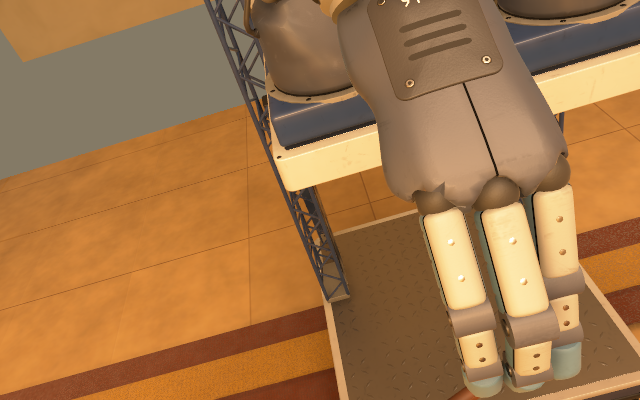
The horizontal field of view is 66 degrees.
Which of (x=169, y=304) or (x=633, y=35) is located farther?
(x=169, y=304)

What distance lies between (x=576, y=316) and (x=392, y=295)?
41.41 inches

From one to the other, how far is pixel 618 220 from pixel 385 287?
0.731 meters

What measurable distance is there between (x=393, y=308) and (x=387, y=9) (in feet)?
3.494

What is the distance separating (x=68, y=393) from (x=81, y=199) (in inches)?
42.96

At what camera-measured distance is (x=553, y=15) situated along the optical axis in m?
0.509

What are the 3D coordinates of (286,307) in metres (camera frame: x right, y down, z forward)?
(-0.101, 0.323, 1.491)

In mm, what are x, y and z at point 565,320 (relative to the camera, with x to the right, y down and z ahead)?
(82, 40, 165)

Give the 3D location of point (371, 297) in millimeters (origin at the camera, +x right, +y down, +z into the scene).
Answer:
(125, 237, 1208)

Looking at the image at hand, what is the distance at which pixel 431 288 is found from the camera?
118.1cm

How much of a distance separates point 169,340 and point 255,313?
10.90 inches

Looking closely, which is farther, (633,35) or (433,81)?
(633,35)

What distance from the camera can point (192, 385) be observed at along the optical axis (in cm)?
134.6

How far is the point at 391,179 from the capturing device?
158mm

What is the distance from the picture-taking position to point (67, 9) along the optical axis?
4.157m

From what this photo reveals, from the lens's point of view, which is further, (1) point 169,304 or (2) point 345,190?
(2) point 345,190

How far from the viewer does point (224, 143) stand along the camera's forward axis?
2.342 m

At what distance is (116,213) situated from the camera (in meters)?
2.131

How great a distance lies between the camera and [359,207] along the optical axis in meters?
1.746

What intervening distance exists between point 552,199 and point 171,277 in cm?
170.6

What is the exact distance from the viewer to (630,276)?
4.092ft

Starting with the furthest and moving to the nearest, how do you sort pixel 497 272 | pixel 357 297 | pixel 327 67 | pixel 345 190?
pixel 345 190, pixel 357 297, pixel 327 67, pixel 497 272

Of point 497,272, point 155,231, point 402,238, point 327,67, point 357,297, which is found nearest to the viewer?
point 497,272
